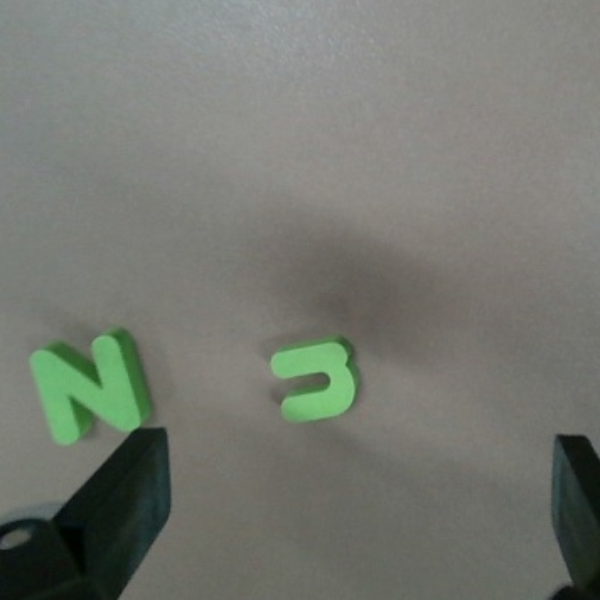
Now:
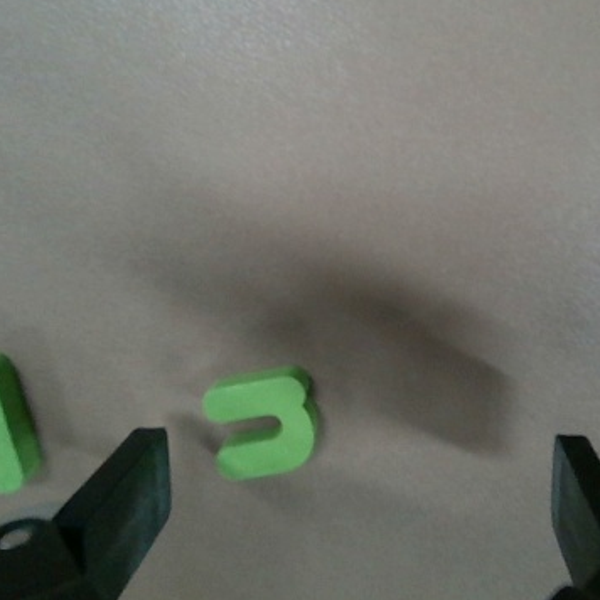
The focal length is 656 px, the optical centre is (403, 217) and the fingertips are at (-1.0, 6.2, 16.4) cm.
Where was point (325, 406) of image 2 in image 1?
[363, 366]
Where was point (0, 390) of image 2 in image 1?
[124, 354]
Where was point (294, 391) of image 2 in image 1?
[339, 354]
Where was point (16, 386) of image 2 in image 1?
[134, 352]
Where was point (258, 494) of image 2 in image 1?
[314, 433]
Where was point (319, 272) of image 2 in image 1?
[355, 263]
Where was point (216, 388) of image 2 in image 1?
[280, 352]
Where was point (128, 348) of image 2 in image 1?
[215, 323]
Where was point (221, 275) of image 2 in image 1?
[283, 267]
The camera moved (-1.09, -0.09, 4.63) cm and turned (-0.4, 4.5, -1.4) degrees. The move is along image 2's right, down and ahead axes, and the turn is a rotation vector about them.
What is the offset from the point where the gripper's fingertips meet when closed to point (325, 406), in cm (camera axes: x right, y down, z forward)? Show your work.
Same point in image 1: (363, 366)
Lens distortion: small
With the camera's turn undone = (363, 366) rotated by (0.4, -4.5, 1.4) degrees = (307, 361)
Disparity in y = 361 - 406 = -45 px
Pixels from centre = 361 - 217 = 144 px
Depth = (focal length × move down - pixels from centre × move ahead) / disparity = (656 × (-0.09) - 144 × 4.63) / (-45) = (-59.04 - 666.72) / (-45) = -725.76 / (-45) = 16.1 cm
Right of the camera = (x - centre x) × depth / focal length = (325 - 403) × 16.1 / 656 = -1.9 cm
Down from the camera = (y - centre y) × depth / focal length = (406 - 217) × 16.1 / 656 = 4.6 cm
Offset = (right, down, depth) - fingertips = (-1.9, 4.6, 16.1) - (-1.0, 6.2, 16.4) = (-0.9, -1.6, -0.3) cm
Between the fingers? maybe
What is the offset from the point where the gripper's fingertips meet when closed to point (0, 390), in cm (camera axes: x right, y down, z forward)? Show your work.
Same point in image 1: (124, 354)
Lens distortion: small
With the camera's turn undone = (124, 354) rotated by (0.4, -4.5, 1.4) degrees = (58, 347)
Disparity in x = 58 - 0 = 58 px
Pixels from centre = 58 - 403 = -345 px
Depth = (focal length × move right - pixels from centre × move ahead) / disparity = (656 × (-1.09) - (-345) × 4.63) / 58 = (-715.04 - (-1597.35)) / 58 = 882.31 / 58 = 15.2 cm
Right of the camera = (x - centre x) × depth / focal length = (0 - 403) × 15.2 / 656 = -9.3 cm
Down from the camera = (y - centre y) × depth / focal length = (390 - 217) × 15.2 / 656 = 4.0 cm
Offset = (right, down, depth) - fingertips = (-9.3, 4.0, 15.2) - (-1.0, 6.2, 16.4) = (-8.3, -2.2, -1.2) cm
Between the fingers? no
